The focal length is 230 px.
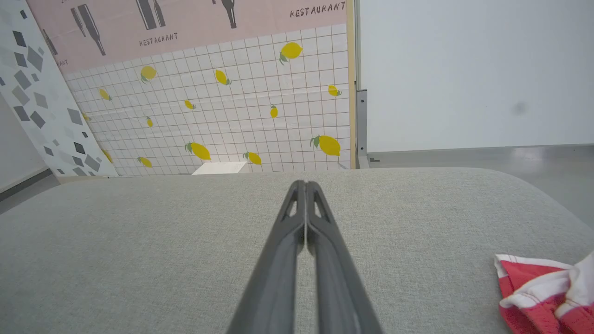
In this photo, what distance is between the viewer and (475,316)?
0.604 feet

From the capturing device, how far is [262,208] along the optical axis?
0.33 meters

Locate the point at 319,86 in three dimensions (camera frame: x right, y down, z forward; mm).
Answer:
(74, -260, 737)

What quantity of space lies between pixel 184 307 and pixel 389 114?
900 mm

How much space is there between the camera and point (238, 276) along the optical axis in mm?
235

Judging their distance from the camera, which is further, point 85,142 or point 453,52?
point 85,142

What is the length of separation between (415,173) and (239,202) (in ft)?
0.94

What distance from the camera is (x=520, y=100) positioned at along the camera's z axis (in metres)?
0.78

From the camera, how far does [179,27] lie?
28.99 inches

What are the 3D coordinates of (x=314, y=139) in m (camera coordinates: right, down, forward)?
(0.066, -0.098, 0.830)

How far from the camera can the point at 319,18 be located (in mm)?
650

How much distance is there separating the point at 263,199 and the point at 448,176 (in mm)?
296

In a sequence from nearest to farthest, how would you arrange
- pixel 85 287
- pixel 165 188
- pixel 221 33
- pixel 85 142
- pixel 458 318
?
pixel 458 318 → pixel 85 287 → pixel 165 188 → pixel 221 33 → pixel 85 142

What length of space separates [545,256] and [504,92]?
0.81 metres

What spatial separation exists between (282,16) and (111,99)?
78.4 centimetres

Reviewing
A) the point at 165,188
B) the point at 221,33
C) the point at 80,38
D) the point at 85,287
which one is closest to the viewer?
the point at 85,287

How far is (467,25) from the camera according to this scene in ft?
2.34

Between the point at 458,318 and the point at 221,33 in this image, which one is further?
the point at 221,33

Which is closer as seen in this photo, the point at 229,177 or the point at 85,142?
the point at 229,177

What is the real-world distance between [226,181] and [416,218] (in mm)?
311

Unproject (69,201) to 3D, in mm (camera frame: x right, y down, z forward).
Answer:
(-455, 70, 441)

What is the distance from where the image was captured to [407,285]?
0.21m

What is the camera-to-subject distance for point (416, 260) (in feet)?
0.77
